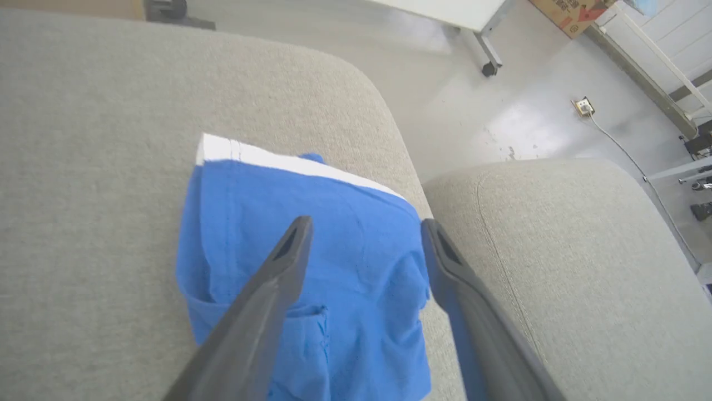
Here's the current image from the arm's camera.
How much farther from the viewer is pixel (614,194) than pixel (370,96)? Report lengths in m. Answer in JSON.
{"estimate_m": 0.157}
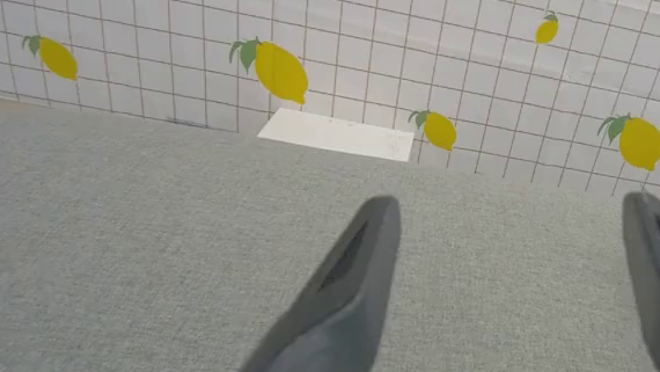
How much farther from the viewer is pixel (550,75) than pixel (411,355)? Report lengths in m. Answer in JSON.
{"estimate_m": 0.568}
